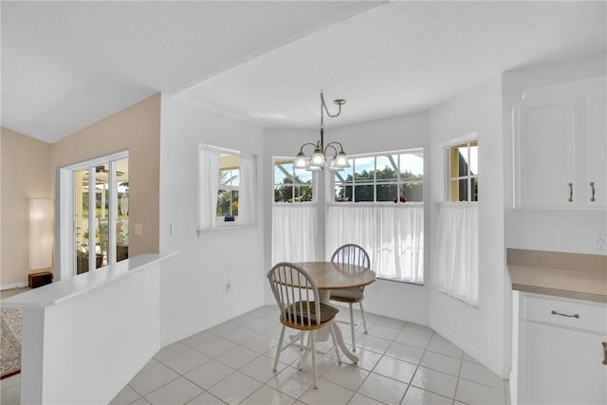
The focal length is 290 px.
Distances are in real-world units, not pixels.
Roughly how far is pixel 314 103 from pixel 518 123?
1.87 m

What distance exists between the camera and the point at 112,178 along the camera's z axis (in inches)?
138

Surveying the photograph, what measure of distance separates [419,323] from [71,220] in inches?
215

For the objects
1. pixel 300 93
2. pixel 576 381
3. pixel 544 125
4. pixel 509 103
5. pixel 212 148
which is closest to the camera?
pixel 576 381

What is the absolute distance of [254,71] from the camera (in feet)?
8.06

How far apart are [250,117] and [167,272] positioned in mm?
2105

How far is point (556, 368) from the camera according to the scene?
5.30ft

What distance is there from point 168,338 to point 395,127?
139 inches

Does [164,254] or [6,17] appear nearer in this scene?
[6,17]

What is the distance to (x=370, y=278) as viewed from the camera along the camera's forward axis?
2621 millimetres

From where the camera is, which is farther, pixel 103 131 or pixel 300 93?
pixel 103 131

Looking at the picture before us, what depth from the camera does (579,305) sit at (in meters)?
1.58

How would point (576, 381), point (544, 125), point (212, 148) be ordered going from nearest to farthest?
1. point (576, 381)
2. point (544, 125)
3. point (212, 148)

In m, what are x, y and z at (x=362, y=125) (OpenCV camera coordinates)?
(0.81, -1.04, 3.88)

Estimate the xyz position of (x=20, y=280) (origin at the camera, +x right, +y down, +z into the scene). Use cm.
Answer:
(-498, 137, 503)

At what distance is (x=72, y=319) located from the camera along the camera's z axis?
1.83 meters

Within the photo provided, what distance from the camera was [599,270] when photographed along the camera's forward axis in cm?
209

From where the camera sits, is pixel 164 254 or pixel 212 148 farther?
pixel 212 148

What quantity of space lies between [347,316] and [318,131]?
2.60m

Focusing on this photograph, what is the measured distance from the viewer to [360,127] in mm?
3900

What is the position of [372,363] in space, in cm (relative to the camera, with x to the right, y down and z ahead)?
(62, 146, 258)

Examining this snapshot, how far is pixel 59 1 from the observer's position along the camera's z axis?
1.58m

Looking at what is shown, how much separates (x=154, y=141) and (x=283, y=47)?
1.65 meters
